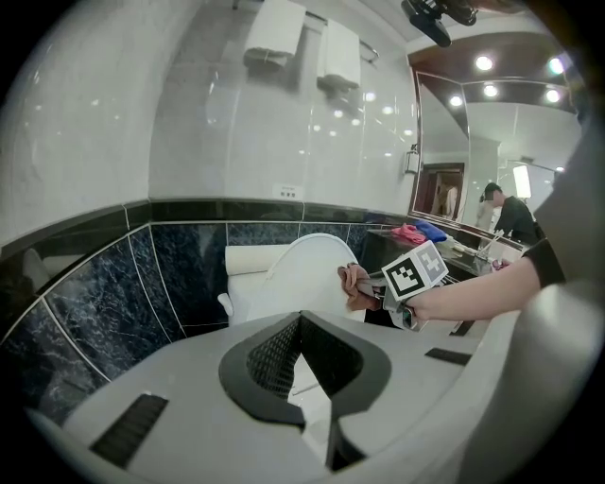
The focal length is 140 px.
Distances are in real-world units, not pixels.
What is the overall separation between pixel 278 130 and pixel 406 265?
449 millimetres

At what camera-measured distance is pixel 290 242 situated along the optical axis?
0.484m

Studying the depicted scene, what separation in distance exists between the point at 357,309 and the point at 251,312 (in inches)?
10.25

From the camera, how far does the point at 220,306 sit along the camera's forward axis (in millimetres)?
452

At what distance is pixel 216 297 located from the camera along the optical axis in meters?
0.435

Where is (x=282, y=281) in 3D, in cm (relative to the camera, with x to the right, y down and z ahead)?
(-3.6, 8.2, 27.7)

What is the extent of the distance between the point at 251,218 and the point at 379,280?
14.43 inches

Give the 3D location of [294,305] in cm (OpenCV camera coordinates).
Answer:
(-1.3, 14.7, 30.3)

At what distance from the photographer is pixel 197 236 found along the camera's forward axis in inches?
13.98

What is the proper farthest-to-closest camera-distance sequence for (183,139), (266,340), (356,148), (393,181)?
(393,181)
(356,148)
(183,139)
(266,340)

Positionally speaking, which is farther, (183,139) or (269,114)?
(269,114)

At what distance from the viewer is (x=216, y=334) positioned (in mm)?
68

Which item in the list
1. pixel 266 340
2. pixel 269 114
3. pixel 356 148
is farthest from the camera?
pixel 356 148

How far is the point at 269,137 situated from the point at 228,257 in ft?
1.149

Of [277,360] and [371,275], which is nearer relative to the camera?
[277,360]

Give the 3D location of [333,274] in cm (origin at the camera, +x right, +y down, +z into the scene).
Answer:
(8.0, 8.4, 33.6)

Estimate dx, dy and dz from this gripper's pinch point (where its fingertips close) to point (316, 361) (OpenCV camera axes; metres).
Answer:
(0.003, 0.032, -0.028)

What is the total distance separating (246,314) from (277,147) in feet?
1.474

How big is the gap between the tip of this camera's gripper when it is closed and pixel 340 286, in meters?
0.271

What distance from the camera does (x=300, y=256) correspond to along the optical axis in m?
0.289

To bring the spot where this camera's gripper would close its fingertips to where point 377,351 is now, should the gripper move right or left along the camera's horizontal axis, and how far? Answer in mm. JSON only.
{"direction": "right", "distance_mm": 28}

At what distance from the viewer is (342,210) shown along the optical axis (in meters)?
0.527

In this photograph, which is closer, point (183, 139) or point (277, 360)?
point (277, 360)

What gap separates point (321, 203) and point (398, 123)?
0.619m

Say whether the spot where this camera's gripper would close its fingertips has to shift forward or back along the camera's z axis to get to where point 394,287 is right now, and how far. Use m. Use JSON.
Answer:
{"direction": "forward", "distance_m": 0.099}

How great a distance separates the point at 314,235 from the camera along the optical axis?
29.5cm

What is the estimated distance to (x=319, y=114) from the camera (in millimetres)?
374
